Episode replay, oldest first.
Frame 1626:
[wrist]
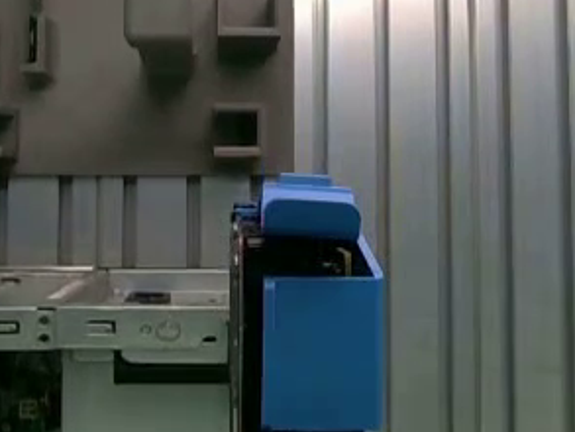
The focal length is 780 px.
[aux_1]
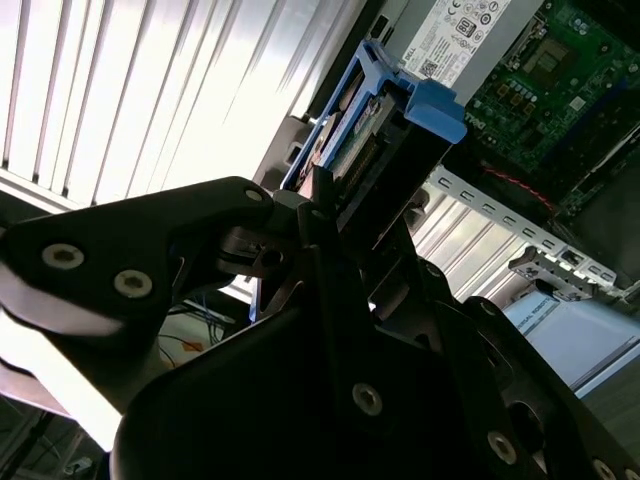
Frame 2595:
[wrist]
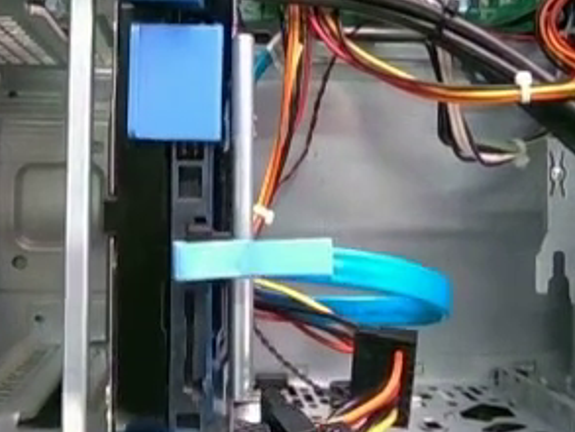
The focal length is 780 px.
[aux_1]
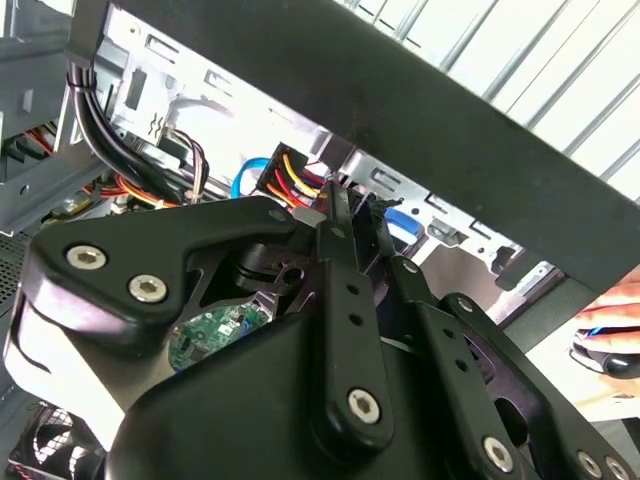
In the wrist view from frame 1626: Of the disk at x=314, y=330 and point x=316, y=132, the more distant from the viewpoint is point x=316, y=132.
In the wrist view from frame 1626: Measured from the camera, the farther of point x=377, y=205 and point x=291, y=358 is point x=377, y=205.
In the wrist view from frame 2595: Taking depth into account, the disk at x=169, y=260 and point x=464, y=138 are 14.5 centimeters apart.
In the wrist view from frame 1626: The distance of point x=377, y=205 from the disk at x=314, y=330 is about 36.8 centimeters.
